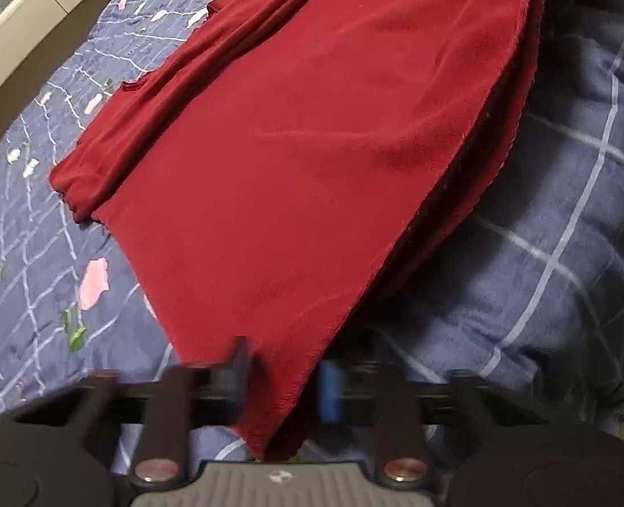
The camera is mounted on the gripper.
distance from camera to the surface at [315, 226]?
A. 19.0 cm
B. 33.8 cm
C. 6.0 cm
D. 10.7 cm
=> A. 19.0 cm
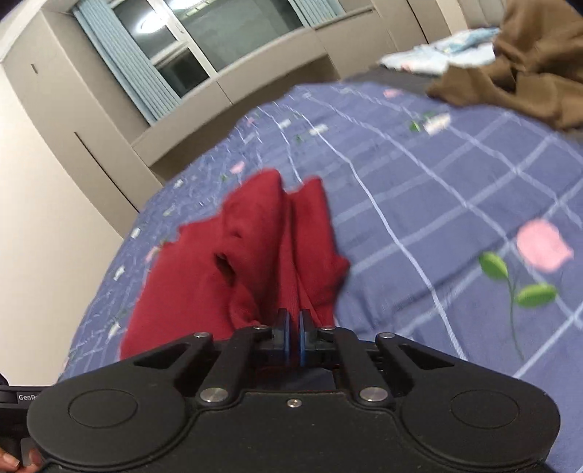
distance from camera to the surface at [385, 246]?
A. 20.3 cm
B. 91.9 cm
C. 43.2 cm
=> A. 20.3 cm
